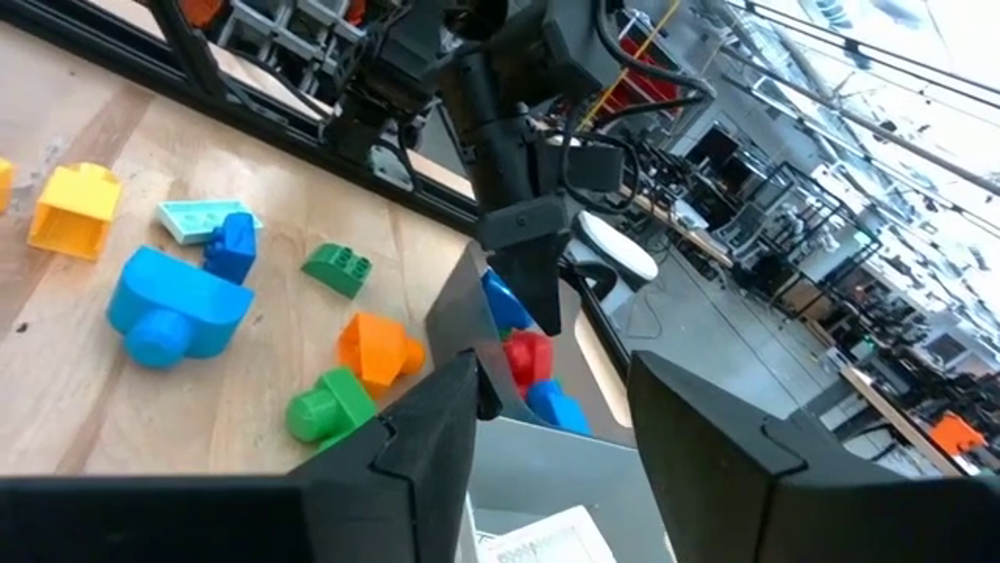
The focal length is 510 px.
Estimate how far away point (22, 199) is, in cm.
28.8
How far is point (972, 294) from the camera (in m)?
4.04
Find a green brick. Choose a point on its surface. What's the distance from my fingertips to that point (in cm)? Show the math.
Where the fingertips would meet: at (551, 371), depth ≈ 10.9 cm
Green brick: at (341, 268), depth ≈ 39.9 cm
Ahead = object depth − fingertip depth = 39.9 − 10.9 = 29.0 cm
Right of the fingertips ≈ -13.8 cm
Down from the fingertips ≈ -3.2 cm
Distance = √(ahead² + right² + down²) = √(29.0² + (-13.8)² + (-3.2)²) = 32.3 cm
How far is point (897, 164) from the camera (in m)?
4.42
